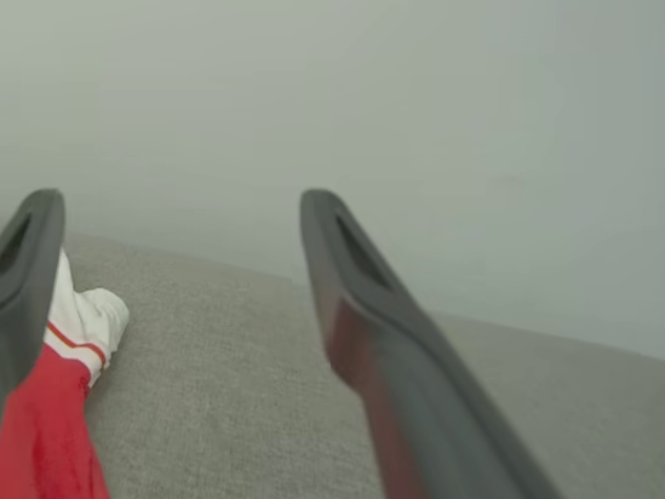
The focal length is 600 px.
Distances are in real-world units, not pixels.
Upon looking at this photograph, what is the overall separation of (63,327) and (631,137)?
1.763 ft

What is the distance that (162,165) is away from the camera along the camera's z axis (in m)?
0.61

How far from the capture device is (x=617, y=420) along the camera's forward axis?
0.42 meters

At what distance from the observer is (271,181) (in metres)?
0.62

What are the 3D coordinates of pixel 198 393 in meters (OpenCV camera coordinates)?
(-0.073, 0.079, 0.327)

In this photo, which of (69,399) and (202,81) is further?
(202,81)

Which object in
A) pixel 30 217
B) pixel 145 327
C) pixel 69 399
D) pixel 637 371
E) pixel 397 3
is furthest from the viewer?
pixel 397 3

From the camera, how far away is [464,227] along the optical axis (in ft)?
2.13

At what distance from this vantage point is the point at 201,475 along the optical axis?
0.925ft

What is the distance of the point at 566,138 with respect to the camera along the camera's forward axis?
2.015 feet

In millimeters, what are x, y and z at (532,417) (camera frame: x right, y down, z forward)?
(112, 96, 398)

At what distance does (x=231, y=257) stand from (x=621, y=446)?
1.270ft

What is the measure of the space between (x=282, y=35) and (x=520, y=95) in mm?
227

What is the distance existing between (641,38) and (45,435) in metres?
0.58

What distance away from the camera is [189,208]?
2.081 ft

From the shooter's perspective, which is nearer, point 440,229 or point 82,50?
point 82,50

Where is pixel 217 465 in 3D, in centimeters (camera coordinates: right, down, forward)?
(-5.5, 10.3, 29.0)

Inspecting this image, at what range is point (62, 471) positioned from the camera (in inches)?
9.72

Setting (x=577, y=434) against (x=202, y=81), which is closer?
(x=577, y=434)

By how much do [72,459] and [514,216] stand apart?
50.2cm

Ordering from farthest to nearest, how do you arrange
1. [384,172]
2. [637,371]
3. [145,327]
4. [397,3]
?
[384,172]
[397,3]
[637,371]
[145,327]

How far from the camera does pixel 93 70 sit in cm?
56.8

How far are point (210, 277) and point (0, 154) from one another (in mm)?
343
